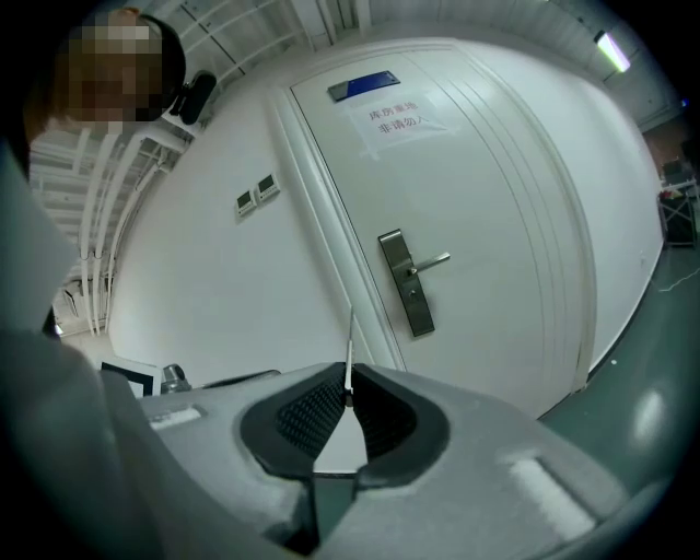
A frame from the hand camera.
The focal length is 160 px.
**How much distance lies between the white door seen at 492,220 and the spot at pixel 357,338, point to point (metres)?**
0.570

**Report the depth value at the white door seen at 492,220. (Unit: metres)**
0.408

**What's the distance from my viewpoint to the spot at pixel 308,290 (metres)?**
0.523

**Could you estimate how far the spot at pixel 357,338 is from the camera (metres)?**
0.498

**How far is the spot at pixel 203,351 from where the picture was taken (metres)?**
0.650

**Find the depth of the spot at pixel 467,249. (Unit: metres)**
0.434

